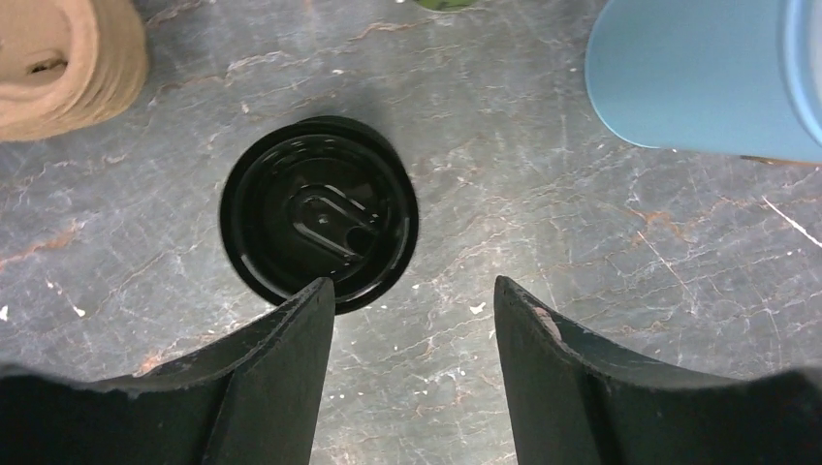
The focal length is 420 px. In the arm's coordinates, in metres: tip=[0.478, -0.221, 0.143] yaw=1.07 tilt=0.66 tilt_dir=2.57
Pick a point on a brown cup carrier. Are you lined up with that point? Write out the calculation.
Brown cup carrier: pixel (73, 41)
Spot straight below the gripper: (407, 246)
Error right in the picture ≈ -0.131 m
Error up in the picture ≈ 0.090 m
Picture right, in the arm's axes = (cos(yaw), sin(yaw)) = (cos(1.07), sin(1.07)) = (0.480, 0.877)
Picture up, in the arm's axes = (-sin(yaw), cos(yaw)) = (-0.877, 0.480)
Move = error right × picture right + error up × picture up = -0.131 × (0.480, 0.877) + 0.090 × (-0.877, 0.480) = (-0.142, -0.072) m
Goal = tip + move = (0.478, -0.221) + (-0.142, -0.072) = (0.336, -0.293) m
Length of the move = √((-0.142)² + (-0.072)²) = 0.159 m
Lined up (within 0.02 m)? 0.159 ≥ 0.02, so no
